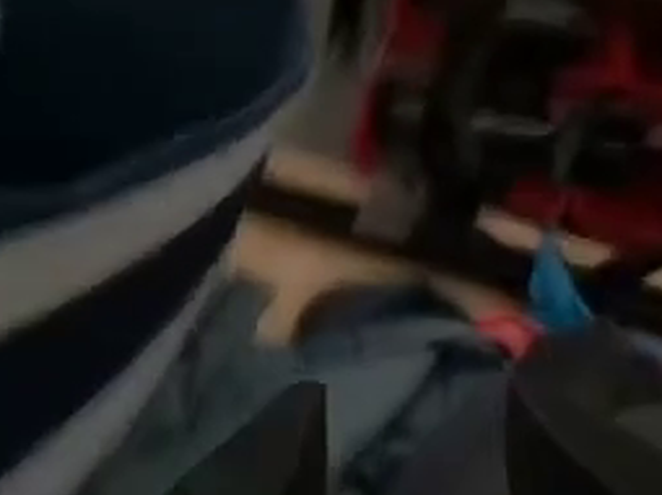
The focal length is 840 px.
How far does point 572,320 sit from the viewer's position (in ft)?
2.301

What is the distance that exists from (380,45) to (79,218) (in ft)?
5.901

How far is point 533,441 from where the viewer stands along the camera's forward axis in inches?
3.67

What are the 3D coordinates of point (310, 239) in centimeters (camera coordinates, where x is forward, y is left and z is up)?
(79.4, 2.0, 0.7)

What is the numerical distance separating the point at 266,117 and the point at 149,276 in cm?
7.2

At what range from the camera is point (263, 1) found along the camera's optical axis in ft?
1.674

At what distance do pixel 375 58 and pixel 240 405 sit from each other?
162.6cm

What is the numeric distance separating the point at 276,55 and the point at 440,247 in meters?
0.334

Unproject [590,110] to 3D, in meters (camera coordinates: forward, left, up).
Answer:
(0.586, -0.181, 0.096)

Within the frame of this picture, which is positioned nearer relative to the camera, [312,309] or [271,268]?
[312,309]

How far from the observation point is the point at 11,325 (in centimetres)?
21.0

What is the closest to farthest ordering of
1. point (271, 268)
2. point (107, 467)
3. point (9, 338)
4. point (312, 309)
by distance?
point (9, 338), point (107, 467), point (312, 309), point (271, 268)

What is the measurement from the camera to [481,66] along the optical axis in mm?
596

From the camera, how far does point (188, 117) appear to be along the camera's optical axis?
0.538m

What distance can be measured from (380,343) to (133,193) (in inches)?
9.94

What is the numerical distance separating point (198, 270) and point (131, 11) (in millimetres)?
246

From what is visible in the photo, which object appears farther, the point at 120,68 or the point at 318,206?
the point at 318,206

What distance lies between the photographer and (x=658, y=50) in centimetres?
208.4

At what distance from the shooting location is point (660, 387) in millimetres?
447

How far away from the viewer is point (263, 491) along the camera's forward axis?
0.241ft

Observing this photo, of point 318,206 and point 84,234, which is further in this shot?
point 318,206

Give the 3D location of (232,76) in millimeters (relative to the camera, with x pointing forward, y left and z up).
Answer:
(525, 61, 106)

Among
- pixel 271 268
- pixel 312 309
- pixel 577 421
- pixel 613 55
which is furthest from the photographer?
pixel 613 55
